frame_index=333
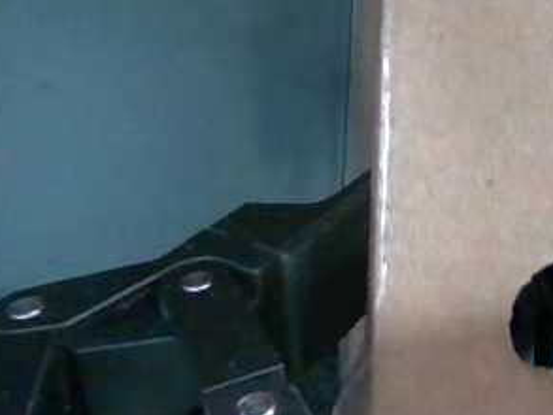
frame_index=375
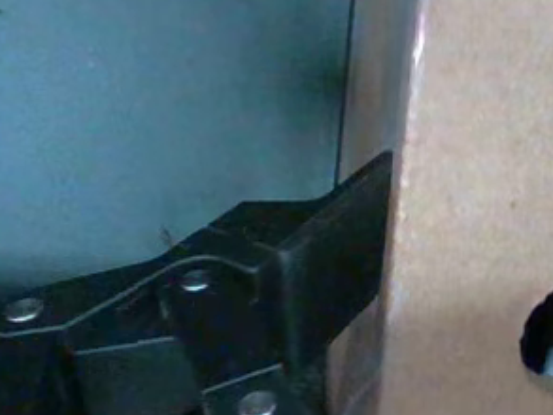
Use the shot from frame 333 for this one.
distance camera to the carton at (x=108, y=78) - 33.1 cm
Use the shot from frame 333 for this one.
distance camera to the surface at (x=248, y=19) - 32.6 cm
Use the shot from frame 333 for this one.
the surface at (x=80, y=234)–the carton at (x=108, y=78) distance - 6.2 cm
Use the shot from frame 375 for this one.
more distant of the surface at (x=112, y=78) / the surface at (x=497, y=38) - the surface at (x=112, y=78)
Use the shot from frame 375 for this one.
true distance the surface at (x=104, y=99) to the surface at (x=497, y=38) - 20.3 cm
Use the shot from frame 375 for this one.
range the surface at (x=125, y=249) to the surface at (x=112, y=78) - 6.0 cm
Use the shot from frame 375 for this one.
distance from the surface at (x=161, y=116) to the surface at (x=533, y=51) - 20.0 cm
